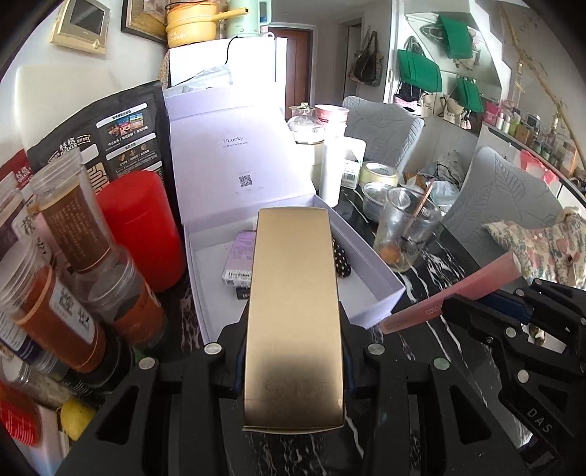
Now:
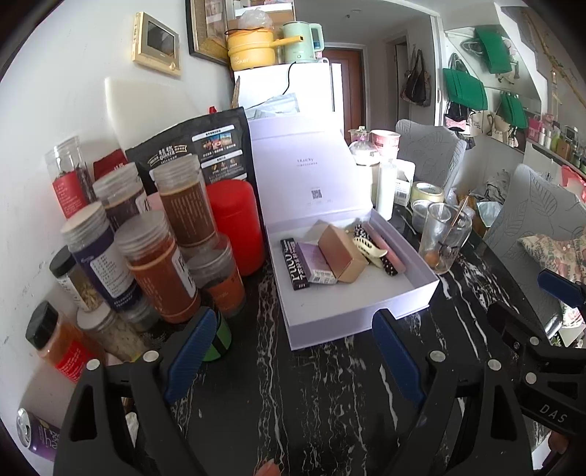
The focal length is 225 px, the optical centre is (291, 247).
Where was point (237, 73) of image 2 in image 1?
[172, 50]
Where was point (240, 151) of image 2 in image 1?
[153, 134]
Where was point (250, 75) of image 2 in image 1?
[185, 50]
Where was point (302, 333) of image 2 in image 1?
hidden
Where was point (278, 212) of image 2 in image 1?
[199, 205]
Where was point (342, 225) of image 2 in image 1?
hidden
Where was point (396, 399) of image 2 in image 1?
[361, 433]
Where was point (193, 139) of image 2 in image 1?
[98, 125]
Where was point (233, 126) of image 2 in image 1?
[146, 105]
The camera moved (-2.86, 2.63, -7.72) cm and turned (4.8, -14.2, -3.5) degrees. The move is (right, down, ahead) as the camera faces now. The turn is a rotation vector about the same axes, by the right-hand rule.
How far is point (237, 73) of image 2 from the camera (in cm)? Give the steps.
Same point in image 1: (172, 50)
Lens distortion: too large to triangulate
Depth by eye ~ 78.3 cm
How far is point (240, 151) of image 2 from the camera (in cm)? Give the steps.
Same point in image 1: (153, 134)
Lens distortion: too large to triangulate
Depth by eye ~ 39.3 cm
